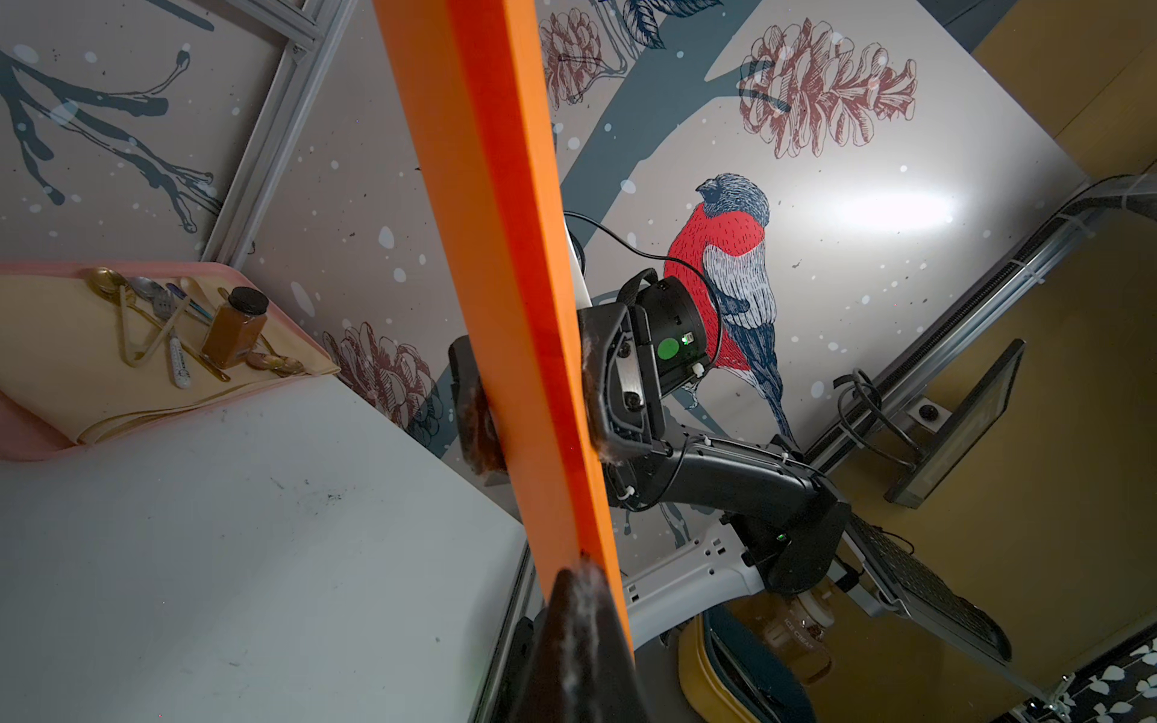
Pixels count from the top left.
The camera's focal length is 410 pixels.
Need to know how long the small brown bottle at pixel <238, 322> is before moving on. Answer in metres. Leave out the unit.
Answer: 0.116
